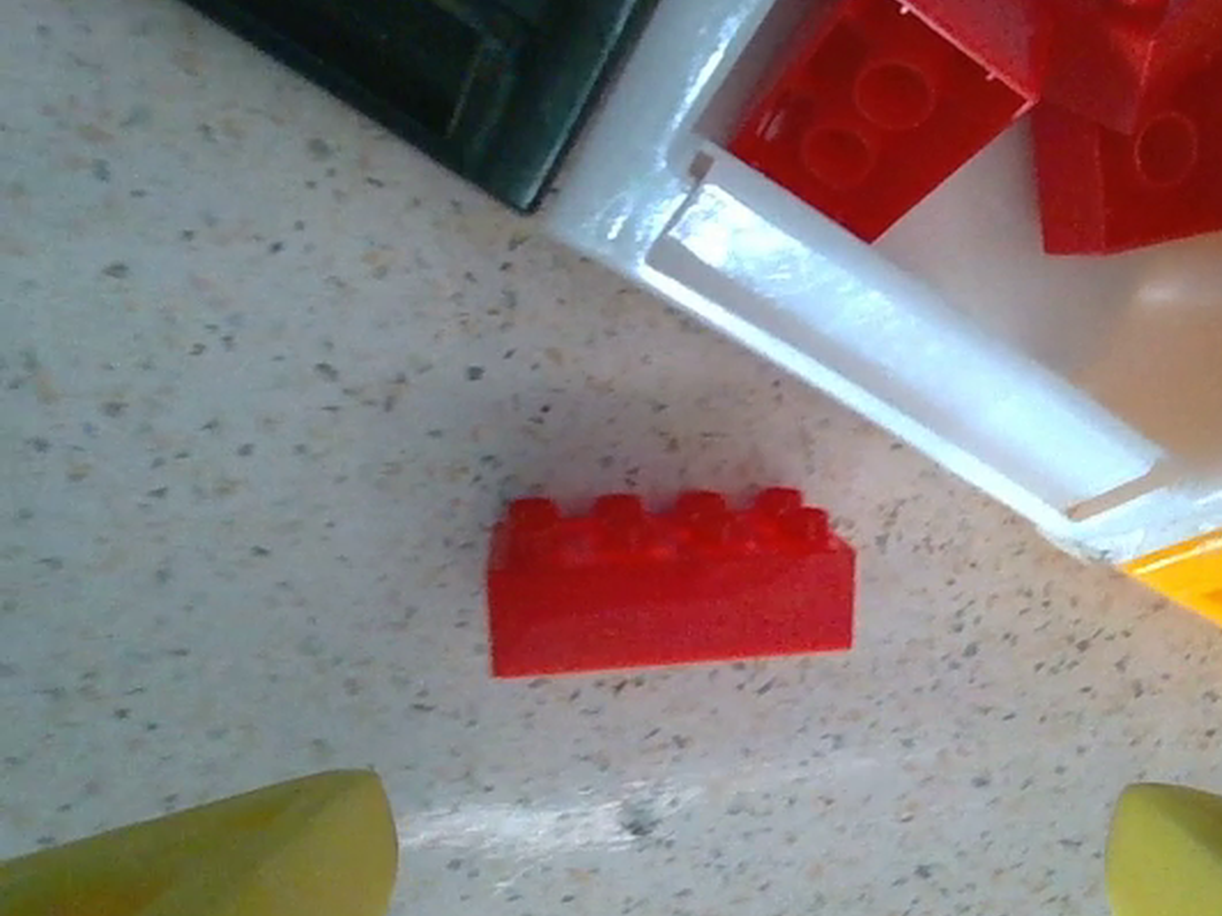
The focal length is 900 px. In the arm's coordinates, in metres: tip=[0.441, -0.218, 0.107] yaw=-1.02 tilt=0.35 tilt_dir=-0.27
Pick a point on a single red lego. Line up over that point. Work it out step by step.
Single red lego: pixel (668, 585)
Spot straight below the gripper: (654, 616)
Error right in the image ≈ 0.002 m
Error up in the image ≈ 0.006 m
Image right, in the arm's axes = (cos(yaw), sin(yaw)) = (cos(-1.02), sin(-1.02)) = (0.523, -0.852)
Image up, in the arm's axes = (-sin(yaw), cos(yaw)) = (0.852, 0.523)
Move = error right × image right + error up × image up = 0.002 × (0.523, -0.852) + 0.006 × (0.852, 0.523) = (0.006, 0.001) m
Goal = tip + move = (0.441, -0.218) + (0.006, 0.001) = (0.447, -0.217) m
Length of the move = √(0.006² + 0.001²) = 0.006 m
Already lined up (within 0.02 m)? 0.006 < 0.02, so yes
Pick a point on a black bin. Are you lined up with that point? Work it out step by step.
Black bin: pixel (440, 40)
Spot straight below the gripper: (654, 616)
Error right in the image ≈ -0.028 m
Error up in the image ≈ 0.086 m
Image right, in the arm's axes = (cos(yaw), sin(yaw)) = (cos(-1.02), sin(-1.02)) = (0.523, -0.852)
Image up, in the arm's axes = (-sin(yaw), cos(yaw)) = (0.852, 0.523)
Move = error right × image right + error up × image up = -0.028 × (0.523, -0.852) + 0.086 × (0.852, 0.523) = (0.059, 0.069) m
Goal = tip + move = (0.441, -0.218) + (0.059, 0.069) = (0.500, -0.149) m
Length of the move = √(0.059² + 0.069²) = 0.091 m
Lined up (within 0.02 m)? 0.091 ≥ 0.02, so no
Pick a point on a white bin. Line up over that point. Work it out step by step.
White bin: pixel (900, 362)
Spot straight below the gripper: (654, 616)
Error right in the image ≈ 0.037 m
Error up in the image ≈ 0.043 m
Image right, in the arm's axes = (cos(yaw), sin(yaw)) = (cos(-1.02), sin(-1.02)) = (0.523, -0.852)
Image up, in the arm's axes = (-sin(yaw), cos(yaw)) = (0.852, 0.523)
Move = error right × image right + error up × image up = 0.037 × (0.523, -0.852) + 0.043 × (0.852, 0.523) = (0.056, -0.009) m
Goal = tip + move = (0.441, -0.218) + (0.056, -0.009) = (0.497, -0.227) m
Length of the move = √(0.056² + (-0.009)²) = 0.057 m
Already lined up (within 0.02 m)? 0.057 ≥ 0.02, so no
